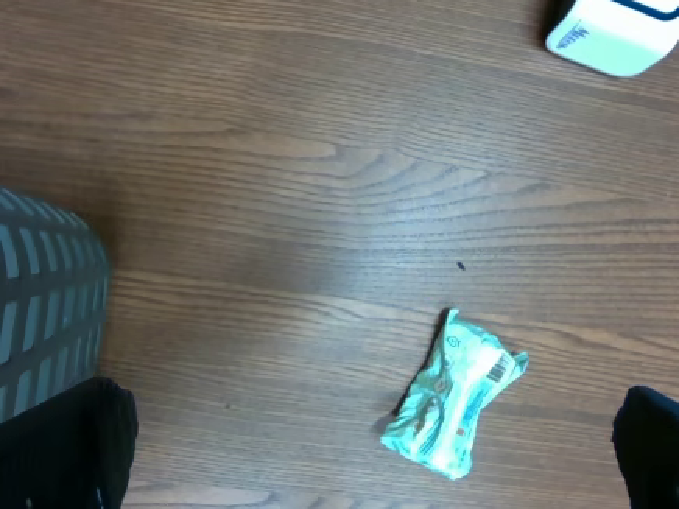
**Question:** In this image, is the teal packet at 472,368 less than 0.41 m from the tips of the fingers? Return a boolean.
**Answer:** true

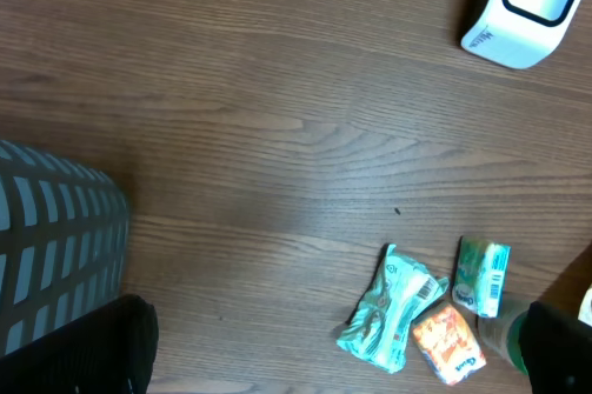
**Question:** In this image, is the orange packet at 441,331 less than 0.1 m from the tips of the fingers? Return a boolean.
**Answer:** false

